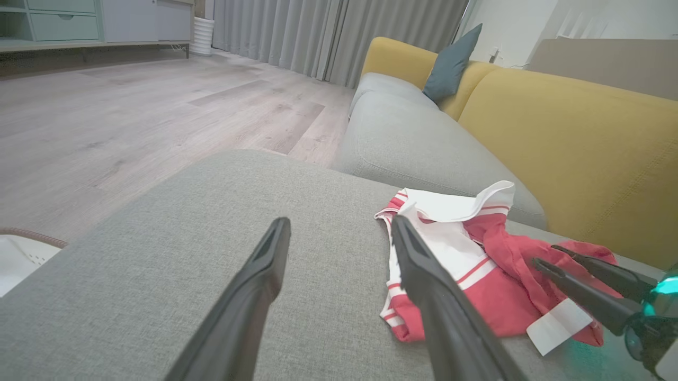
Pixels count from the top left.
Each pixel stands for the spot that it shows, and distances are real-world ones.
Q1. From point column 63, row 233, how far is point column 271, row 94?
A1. About 184.8 cm apart.

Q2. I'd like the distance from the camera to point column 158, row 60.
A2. Somewhere near 221.0 cm.

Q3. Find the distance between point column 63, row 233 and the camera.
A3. Looks like 63.1 cm.

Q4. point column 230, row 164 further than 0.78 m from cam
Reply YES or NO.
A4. NO

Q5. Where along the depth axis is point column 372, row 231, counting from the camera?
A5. It's 32.2 cm away.

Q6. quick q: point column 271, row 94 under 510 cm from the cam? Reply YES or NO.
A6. YES

